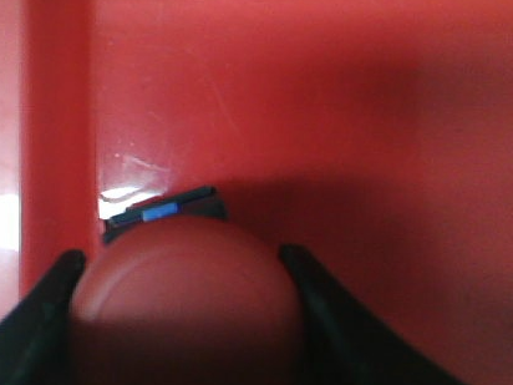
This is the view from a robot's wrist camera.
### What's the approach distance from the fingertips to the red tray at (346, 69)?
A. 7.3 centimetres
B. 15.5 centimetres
A

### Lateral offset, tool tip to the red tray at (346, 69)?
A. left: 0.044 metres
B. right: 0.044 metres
B

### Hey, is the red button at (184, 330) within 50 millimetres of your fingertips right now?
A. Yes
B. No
A

